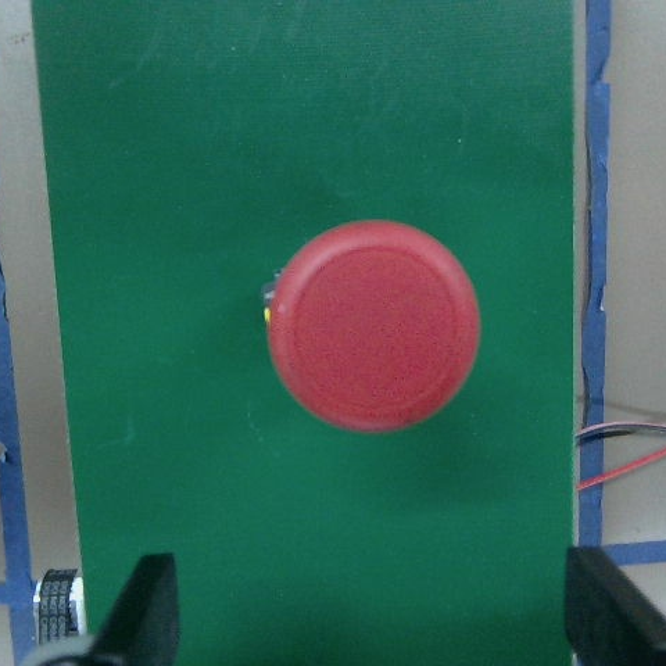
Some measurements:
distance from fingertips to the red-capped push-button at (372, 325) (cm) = 6.2
